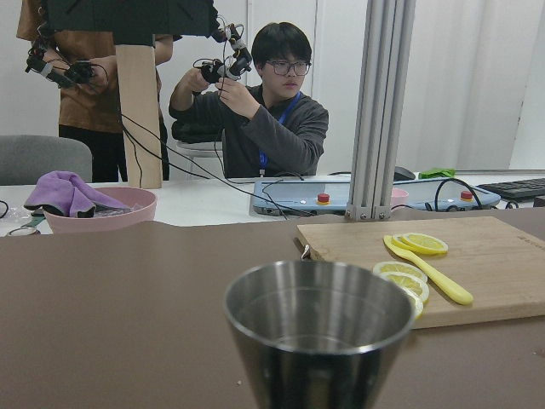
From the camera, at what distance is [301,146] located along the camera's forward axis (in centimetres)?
127.8

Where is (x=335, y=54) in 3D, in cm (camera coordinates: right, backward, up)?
(38.6, -246.4, 94.4)

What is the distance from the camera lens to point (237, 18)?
227.5 centimetres

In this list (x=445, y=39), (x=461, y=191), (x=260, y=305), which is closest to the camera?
(x=260, y=305)

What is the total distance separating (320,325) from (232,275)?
0.838ft

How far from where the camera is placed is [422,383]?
30.7 centimetres

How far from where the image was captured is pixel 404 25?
55.6 cm

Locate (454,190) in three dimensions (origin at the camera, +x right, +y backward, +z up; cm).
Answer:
(51.1, -111.7, 4.6)

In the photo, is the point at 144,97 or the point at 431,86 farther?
the point at 431,86

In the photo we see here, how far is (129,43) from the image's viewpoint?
104.4 centimetres

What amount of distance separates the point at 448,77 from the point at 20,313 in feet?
8.769

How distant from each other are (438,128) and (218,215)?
210.7 centimetres

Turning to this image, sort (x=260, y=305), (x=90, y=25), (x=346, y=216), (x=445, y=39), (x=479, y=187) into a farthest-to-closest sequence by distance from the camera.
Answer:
(x=445, y=39)
(x=479, y=187)
(x=90, y=25)
(x=346, y=216)
(x=260, y=305)

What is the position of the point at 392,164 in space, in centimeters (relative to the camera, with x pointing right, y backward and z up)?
(18.8, -61.9, 6.7)

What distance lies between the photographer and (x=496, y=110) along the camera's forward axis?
7.362ft

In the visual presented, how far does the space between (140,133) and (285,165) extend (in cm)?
46.2

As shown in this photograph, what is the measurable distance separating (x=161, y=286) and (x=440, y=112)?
8.398 ft

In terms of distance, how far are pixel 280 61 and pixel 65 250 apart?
3.114 ft

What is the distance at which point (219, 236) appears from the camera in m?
0.573

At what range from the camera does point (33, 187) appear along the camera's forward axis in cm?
116.6

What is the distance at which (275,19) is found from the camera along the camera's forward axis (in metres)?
2.324

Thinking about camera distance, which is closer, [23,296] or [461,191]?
[23,296]

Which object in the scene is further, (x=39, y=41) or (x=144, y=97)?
(x=39, y=41)
